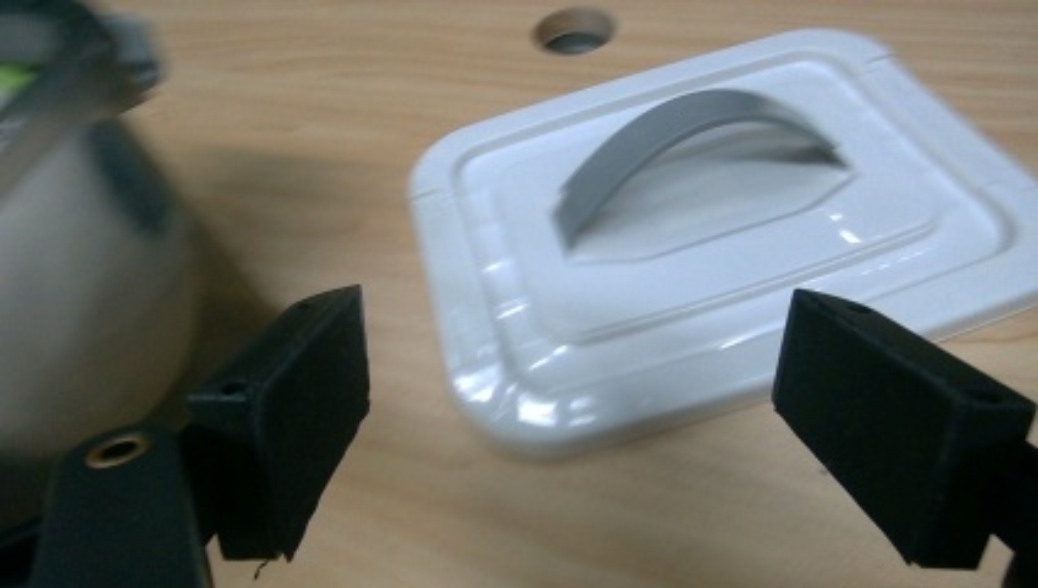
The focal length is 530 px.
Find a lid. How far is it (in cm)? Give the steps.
Pixel: (632, 211)
Edges: (436, 315), (992, 148)
Size in the image = √((992 − 436)² + (315 − 148)²) = 581 px
Actual size ≈ 23.6 cm
Distance = focal length × actual size ÷ size in the image = 530 × 23.6 ÷ 581 = 21.5 cm
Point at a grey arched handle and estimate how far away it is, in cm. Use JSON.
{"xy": [694, 113], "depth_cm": 19.7}
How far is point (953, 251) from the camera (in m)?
0.197
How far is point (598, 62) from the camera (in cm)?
30.0
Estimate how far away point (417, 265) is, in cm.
24.0
